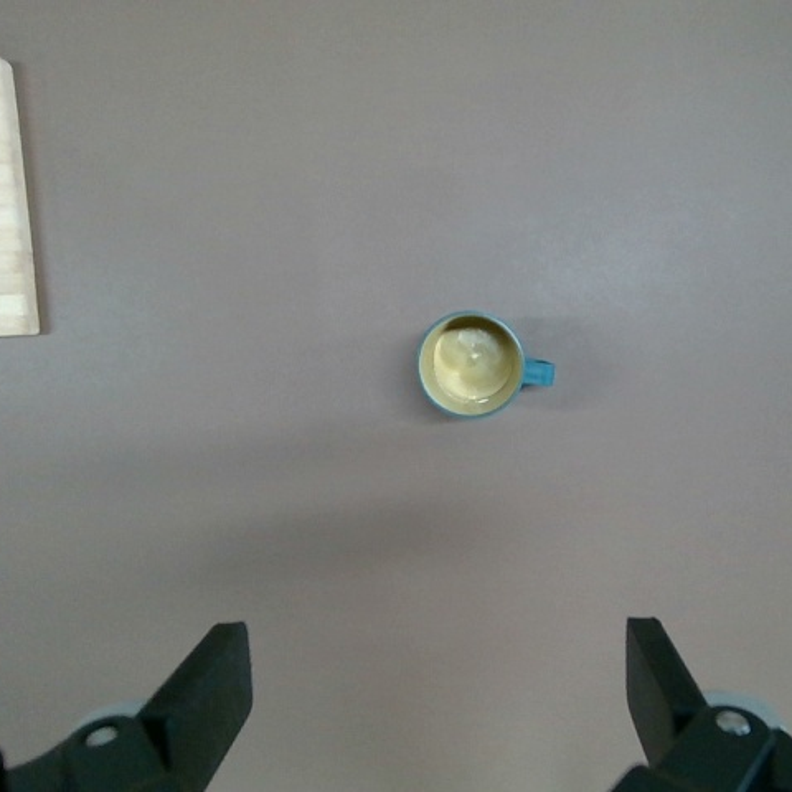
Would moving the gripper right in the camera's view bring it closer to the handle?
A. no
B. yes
B. yes

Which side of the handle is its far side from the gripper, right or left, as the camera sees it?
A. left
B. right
B. right

